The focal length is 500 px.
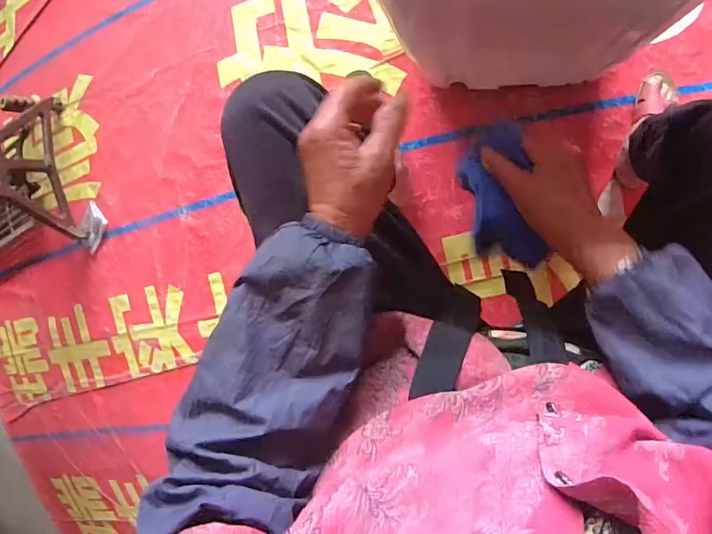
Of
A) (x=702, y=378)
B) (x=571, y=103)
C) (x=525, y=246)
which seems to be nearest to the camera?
(x=702, y=378)

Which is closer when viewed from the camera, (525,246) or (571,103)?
(525,246)

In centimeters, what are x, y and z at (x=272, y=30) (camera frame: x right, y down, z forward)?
(-18.9, -49.6, 96.8)

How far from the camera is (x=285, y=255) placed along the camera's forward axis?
33.8 cm

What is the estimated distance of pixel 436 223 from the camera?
955 mm

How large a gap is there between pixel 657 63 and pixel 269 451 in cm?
97.3

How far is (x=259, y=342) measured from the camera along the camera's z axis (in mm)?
340

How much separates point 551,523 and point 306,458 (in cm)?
21.0

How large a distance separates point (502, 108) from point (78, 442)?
59.03 inches

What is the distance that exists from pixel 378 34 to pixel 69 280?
39.06 inches

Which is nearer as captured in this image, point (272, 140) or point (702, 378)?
point (702, 378)

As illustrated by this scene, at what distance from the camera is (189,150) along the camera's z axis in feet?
3.442

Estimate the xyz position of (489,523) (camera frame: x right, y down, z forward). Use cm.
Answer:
(5.4, 11.1, 19.0)

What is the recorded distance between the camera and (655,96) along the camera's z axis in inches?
30.73

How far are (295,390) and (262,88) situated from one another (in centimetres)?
30.3

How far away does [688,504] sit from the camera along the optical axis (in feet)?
0.591

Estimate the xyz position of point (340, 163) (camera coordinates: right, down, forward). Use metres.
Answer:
(-0.011, -0.072, 0.346)

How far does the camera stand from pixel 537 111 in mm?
930

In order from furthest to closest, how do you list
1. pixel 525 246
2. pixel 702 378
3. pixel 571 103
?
pixel 571 103, pixel 525 246, pixel 702 378

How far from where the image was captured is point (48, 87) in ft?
3.728

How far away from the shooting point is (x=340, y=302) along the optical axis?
1.120 ft

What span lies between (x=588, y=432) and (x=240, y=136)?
0.413m

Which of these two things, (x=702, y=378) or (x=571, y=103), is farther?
(x=571, y=103)
